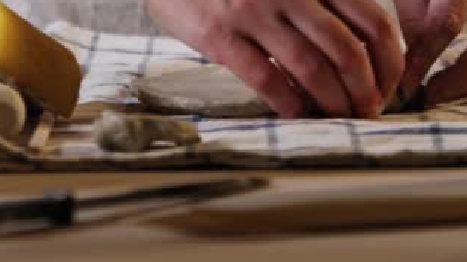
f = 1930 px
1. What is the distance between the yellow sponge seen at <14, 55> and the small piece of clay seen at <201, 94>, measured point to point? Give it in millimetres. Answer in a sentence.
The distance separating the yellow sponge seen at <14, 55> and the small piece of clay seen at <201, 94> is roughly 116 millimetres.
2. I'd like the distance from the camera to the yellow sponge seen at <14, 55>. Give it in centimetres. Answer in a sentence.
The distance between the lens and the yellow sponge seen at <14, 55> is 111.8 centimetres.
